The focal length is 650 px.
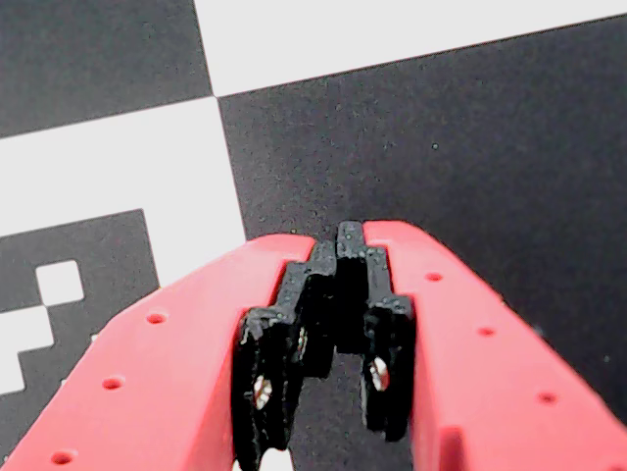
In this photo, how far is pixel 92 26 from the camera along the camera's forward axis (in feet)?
0.307

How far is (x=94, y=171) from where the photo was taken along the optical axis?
9.6 centimetres

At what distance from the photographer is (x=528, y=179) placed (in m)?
0.099

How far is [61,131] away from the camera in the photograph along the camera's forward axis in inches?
3.73

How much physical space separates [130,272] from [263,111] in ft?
0.104

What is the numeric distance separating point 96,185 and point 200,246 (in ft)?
0.060

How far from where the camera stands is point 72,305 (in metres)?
0.097

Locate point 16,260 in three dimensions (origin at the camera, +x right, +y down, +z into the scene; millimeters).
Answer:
(-49, 4, 96)

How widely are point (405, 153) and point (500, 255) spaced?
2.2 cm

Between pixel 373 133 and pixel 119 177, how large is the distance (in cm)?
3.9

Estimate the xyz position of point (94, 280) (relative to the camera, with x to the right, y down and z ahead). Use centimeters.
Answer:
(-3.7, 0.7, 9.7)

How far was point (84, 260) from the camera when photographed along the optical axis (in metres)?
0.097

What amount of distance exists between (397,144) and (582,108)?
0.098 feet

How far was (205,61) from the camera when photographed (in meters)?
0.095

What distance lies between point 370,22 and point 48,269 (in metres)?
0.062

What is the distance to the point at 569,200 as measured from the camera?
0.100 metres

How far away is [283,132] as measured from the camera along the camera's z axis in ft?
0.320

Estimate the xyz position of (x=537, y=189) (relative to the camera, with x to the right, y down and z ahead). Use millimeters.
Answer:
(31, -7, 99)
